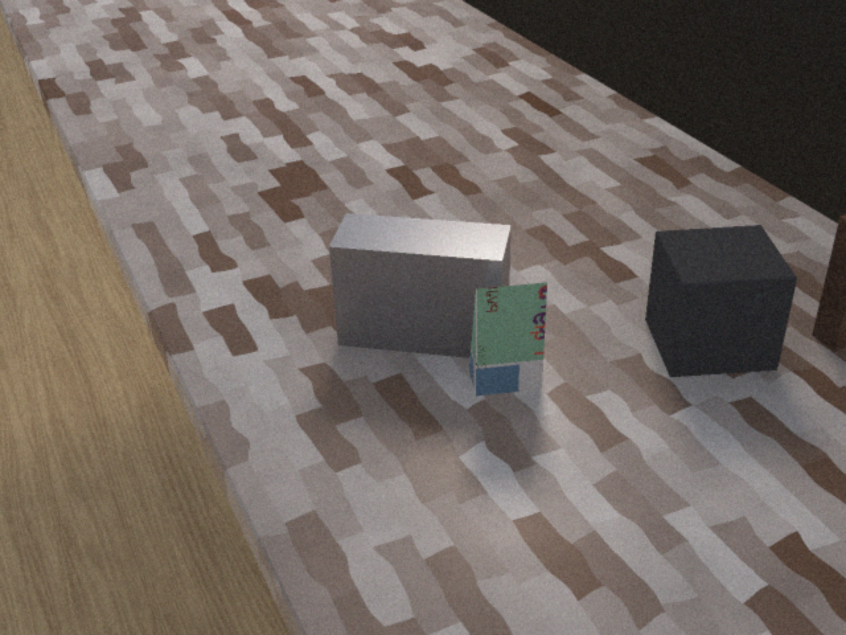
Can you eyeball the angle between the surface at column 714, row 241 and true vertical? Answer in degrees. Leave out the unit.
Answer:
90
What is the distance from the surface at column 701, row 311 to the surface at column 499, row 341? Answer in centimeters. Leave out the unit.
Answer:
12.4
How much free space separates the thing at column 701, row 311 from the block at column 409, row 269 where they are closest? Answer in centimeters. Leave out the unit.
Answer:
9.3
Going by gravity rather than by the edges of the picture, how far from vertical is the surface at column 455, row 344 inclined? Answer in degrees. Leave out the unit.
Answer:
0
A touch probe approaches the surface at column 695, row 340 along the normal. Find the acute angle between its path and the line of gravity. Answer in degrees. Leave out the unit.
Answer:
90
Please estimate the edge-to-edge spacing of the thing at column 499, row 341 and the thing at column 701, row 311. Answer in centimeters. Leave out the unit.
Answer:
8.2
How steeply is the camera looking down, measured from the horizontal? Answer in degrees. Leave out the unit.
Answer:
35
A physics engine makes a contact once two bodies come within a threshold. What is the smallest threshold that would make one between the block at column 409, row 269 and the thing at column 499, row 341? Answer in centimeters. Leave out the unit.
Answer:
0.6
